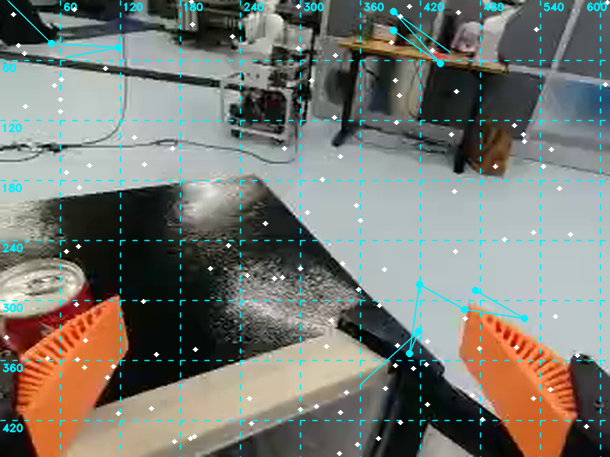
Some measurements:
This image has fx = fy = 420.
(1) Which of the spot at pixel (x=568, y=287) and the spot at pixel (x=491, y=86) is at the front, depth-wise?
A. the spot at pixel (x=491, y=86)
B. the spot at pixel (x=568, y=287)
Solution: B
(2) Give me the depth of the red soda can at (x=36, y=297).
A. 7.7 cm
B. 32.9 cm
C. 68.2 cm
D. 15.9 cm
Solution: B
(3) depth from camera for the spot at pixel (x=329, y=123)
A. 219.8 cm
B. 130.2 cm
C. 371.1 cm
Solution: C
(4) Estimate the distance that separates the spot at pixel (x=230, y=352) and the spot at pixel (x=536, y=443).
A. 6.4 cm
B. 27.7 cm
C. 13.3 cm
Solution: B
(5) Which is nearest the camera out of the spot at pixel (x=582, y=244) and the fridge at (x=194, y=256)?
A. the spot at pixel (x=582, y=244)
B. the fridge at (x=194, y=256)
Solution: B
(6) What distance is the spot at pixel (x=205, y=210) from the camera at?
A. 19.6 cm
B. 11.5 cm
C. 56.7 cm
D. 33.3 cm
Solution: C
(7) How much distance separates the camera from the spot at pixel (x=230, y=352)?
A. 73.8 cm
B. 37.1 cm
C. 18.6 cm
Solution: B
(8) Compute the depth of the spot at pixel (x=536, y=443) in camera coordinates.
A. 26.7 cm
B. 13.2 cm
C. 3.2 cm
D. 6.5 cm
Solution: B
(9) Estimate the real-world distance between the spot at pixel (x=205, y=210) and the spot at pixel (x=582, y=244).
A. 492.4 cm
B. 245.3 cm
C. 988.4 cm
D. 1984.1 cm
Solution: B
